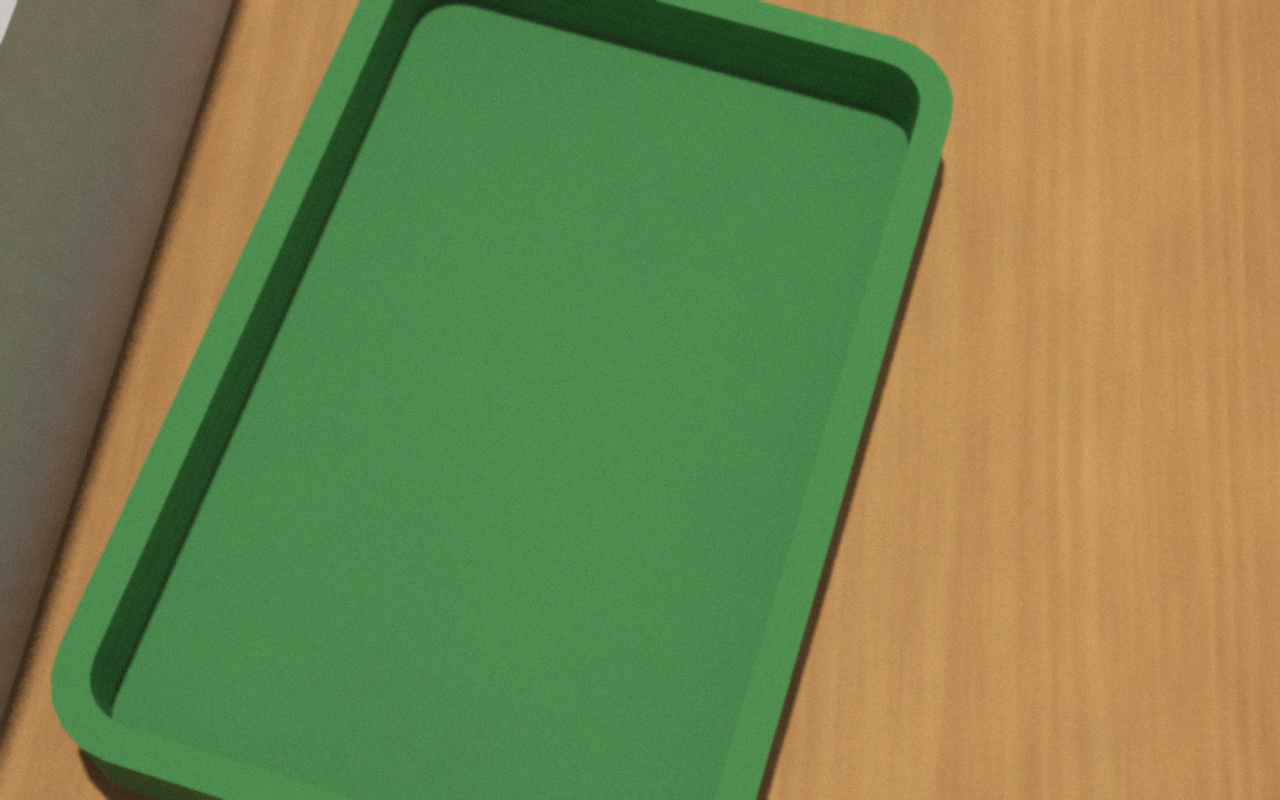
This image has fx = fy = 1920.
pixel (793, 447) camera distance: 11.9 in.
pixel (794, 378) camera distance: 12.1 in.
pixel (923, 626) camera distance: 11.5 in.
